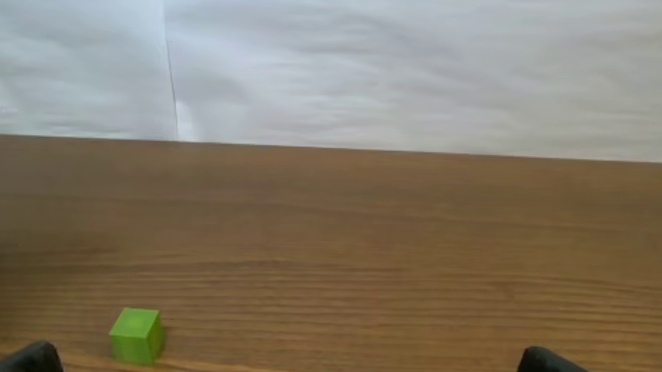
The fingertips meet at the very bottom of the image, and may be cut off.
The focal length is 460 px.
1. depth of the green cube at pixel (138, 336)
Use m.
0.305 m
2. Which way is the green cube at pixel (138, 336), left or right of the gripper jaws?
left
